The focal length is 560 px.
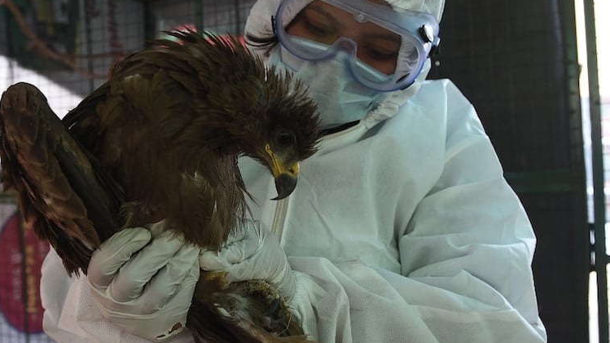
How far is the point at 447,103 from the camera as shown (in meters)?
1.59

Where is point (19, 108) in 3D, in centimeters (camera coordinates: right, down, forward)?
(-47, -10, 86)

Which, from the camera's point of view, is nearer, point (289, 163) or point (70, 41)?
point (289, 163)

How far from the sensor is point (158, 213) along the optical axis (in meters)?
1.06

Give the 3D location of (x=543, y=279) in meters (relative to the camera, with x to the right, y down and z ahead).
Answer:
(1.00, 0.45, 2.56)

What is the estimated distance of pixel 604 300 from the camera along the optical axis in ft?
7.85

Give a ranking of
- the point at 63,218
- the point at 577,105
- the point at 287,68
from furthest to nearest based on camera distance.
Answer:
the point at 577,105 → the point at 287,68 → the point at 63,218

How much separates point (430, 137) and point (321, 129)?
1.30 ft

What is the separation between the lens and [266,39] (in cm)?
154

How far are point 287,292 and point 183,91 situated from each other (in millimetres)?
489

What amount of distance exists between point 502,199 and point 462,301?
292 millimetres

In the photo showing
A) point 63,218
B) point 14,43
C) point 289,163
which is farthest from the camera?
point 14,43

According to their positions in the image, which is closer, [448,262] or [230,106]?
[230,106]

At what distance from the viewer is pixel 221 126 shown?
1101mm

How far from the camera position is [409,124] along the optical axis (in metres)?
1.49

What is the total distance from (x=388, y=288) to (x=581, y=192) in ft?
4.81

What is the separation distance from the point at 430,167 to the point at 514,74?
1.40 m

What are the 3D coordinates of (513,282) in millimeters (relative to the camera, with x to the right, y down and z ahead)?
(458, 245, 1330)

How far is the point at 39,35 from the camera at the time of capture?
14.8ft

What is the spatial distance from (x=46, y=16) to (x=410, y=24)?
13.2 ft

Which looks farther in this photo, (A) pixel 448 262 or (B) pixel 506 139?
(B) pixel 506 139

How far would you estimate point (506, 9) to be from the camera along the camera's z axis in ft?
8.60

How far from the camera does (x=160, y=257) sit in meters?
1.05
